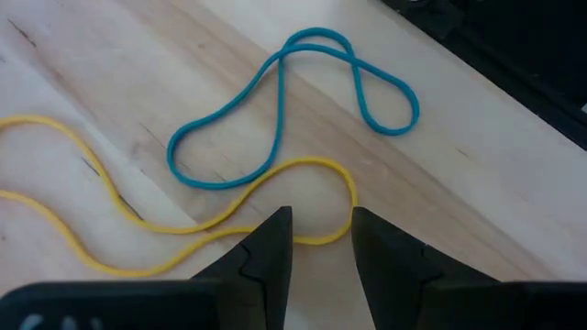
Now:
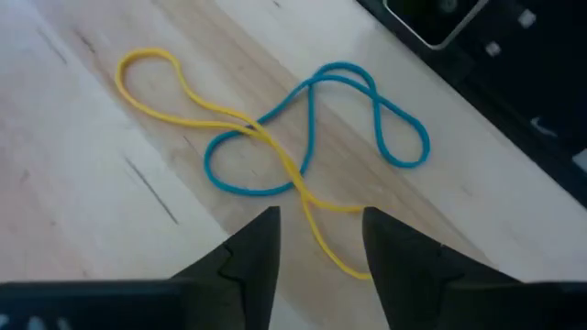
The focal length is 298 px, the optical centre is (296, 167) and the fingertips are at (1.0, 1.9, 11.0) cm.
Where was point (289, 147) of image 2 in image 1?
[264, 127]
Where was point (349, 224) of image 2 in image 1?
[338, 203]
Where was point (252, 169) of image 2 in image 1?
[225, 155]
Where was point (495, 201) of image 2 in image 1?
[496, 159]
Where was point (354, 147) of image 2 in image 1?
[336, 119]
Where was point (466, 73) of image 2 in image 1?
[454, 27]
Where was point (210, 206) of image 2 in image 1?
[181, 201]
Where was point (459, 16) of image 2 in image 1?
out of view
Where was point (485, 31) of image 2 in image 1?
out of view
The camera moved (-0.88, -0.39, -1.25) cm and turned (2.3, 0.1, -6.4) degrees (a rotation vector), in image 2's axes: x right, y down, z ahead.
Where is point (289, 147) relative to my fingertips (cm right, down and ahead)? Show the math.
Same point in image 1: (264, 127)
Lens distortion: small
With the camera's turn undone = (264, 127) rotated by (-2.3, -0.1, 6.4) degrees = (268, 136)
Parallax in x = 268 - 289 = -21 px
Pixels from centre = 268 - 296 = -28 px
Depth = (focal length · move right - pixels from centre · move ahead) / parallax = (298 · (-0.88) - (-28) · (-1.25)) / (-21) = (-262.24 - 35) / (-21) = -297.24 / (-21) = 14.2 cm
Right of the camera = (x - centre x) · depth / focal length = (289 - 296) · 14.2 / 298 = -0.3 cm
Down from the camera = (y - centre y) · depth / focal length = (147 - 167) · 14.2 / 298 = -1.0 cm
From the fingertips = (right, down, depth) - fingertips = (-0.3, -1.0, 14.2) - (1.0, 1.9, 11.0) = (-1.3, -2.9, 3.2) cm
Between the fingers? no
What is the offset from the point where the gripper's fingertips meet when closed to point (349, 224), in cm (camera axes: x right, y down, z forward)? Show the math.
Same point in image 1: (338, 203)
Lens distortion: small
With the camera's turn undone = (338, 203) rotated by (-2.3, -0.1, 6.4) degrees = (333, 220)
Parallax in x = 333 - 349 = -16 px
Pixels from centre = 333 - 296 = 37 px
Depth = (focal length · move right - pixels from centre · move ahead) / parallax = (298 · (-0.88) - 37 · (-1.25)) / (-16) = (-262.24 - (-46.25)) / (-16) = -215.99 / (-16) = 13.5 cm
Right of the camera = (x - centre x) · depth / focal length = (349 - 296) · 13.5 / 298 = 2.4 cm
Down from the camera = (y - centre y) · depth / focal length = (224 - 167) · 13.5 / 298 = 2.6 cm
From the fingertips = (right, down, depth) - fingertips = (2.4, 2.6, 13.5) - (1.0, 1.9, 11.0) = (1.4, 0.7, 2.5) cm
Between the fingers? no
